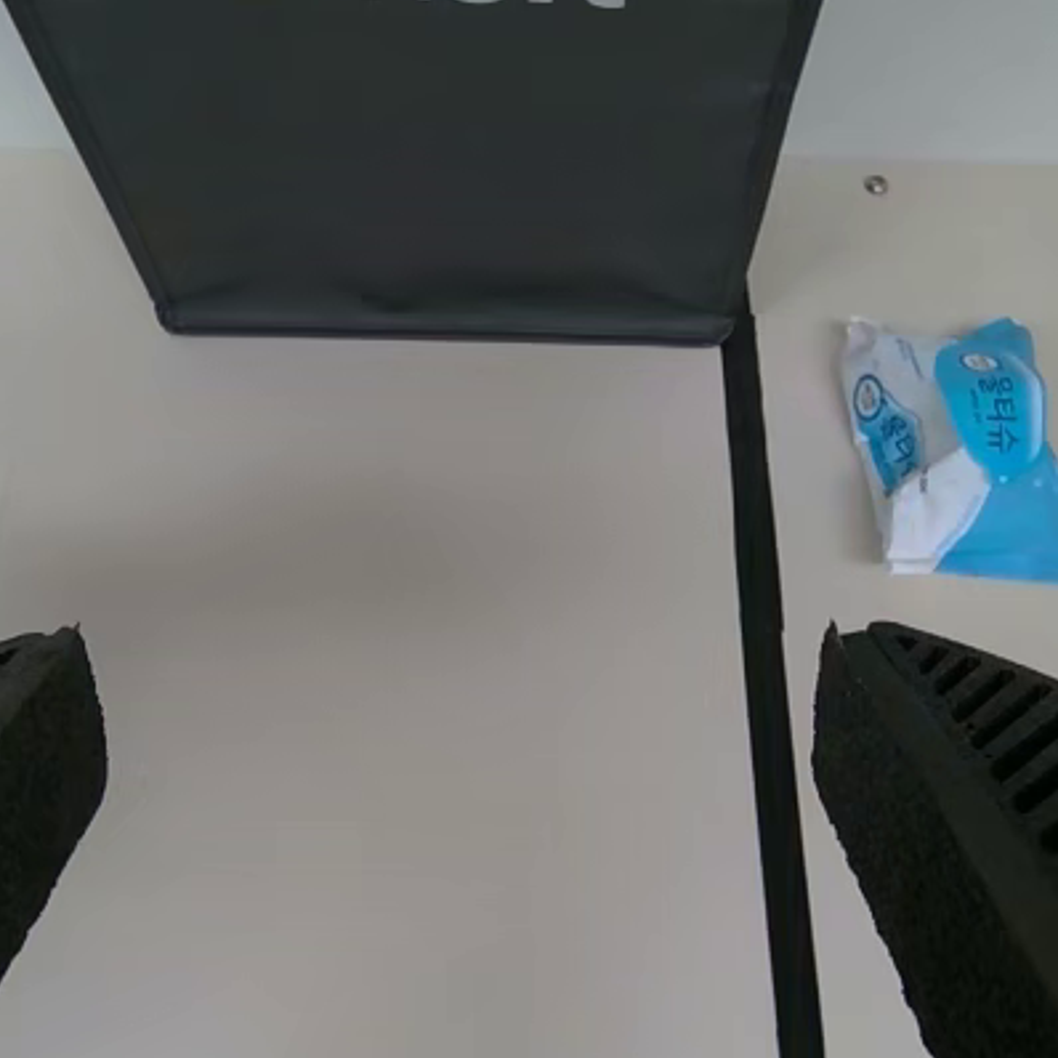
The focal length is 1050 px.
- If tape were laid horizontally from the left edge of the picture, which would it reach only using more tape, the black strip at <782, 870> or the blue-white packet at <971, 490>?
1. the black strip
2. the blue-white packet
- 2
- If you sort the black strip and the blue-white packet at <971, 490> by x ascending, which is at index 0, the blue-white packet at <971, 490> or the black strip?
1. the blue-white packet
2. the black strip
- 2
